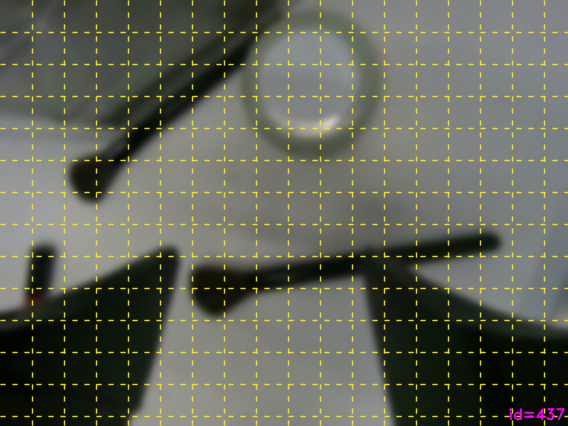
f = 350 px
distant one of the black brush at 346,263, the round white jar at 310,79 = The black brush.
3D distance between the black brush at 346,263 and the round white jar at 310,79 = 11 centimetres.
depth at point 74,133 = 24 centimetres.
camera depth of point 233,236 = 23 centimetres.
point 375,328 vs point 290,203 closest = Point 375,328.
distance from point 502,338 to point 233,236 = 19 centimetres.
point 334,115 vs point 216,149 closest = Point 334,115.
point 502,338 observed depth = 6 centimetres.
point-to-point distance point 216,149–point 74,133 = 10 centimetres.
